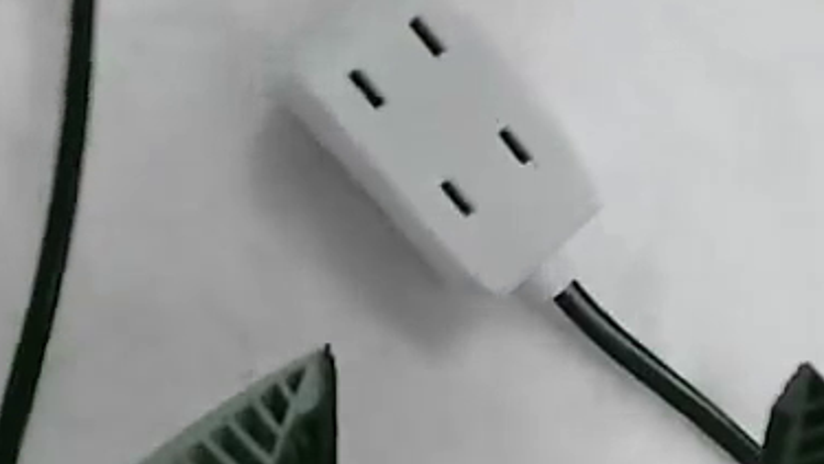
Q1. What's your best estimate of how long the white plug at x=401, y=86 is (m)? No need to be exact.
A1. 0.05

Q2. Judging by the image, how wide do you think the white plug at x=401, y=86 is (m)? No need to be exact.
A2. 0.03

